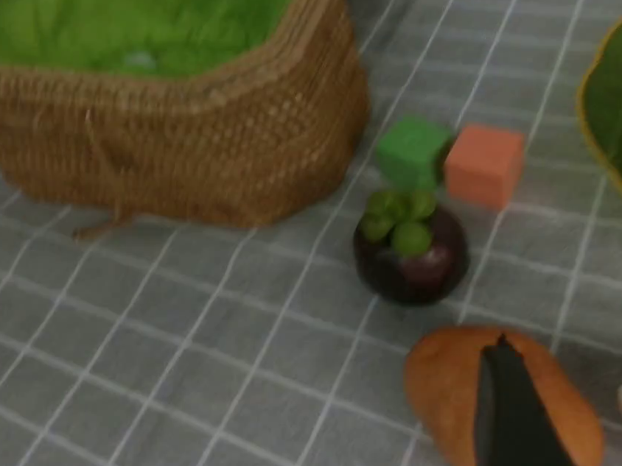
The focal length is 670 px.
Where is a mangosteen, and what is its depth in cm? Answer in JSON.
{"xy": [412, 249], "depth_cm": 36.0}
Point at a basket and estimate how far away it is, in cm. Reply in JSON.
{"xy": [218, 146], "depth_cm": 36.3}
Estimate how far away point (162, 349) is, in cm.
41.5
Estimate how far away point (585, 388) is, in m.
0.34
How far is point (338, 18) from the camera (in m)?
0.40
